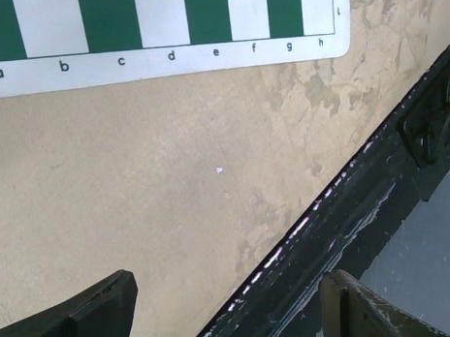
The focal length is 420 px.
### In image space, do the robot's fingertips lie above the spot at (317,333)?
Yes.

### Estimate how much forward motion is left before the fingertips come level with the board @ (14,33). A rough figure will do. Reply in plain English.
In the pointing direction, the distance still to close between the jaws and the board @ (14,33) is 16 cm.

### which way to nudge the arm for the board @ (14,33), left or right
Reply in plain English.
Aligning the TCP with the board @ (14,33) requires a shift to the left.

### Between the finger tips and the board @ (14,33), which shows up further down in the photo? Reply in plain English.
The finger tips are further down in the photo.

